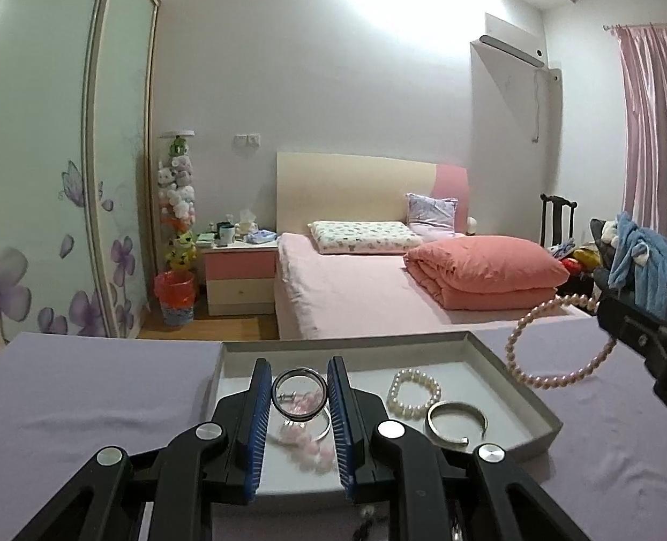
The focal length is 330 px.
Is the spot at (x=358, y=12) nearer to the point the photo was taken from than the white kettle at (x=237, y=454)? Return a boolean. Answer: I don't see a white kettle.
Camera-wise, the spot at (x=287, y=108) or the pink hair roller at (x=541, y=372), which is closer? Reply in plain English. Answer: I can't find the pink hair roller in this picture.
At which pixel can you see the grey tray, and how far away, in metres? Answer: (x=498, y=367), 0.36 m
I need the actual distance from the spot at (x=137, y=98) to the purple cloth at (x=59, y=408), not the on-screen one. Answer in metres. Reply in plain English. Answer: Taking depth into account, the spot at (x=137, y=98) and the purple cloth at (x=59, y=408) are 2.02 m apart.
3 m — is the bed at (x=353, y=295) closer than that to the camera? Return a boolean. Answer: true
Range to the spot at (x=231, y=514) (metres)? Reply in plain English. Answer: From where the picture was taken, the spot at (x=231, y=514) is about 0.18 m away.
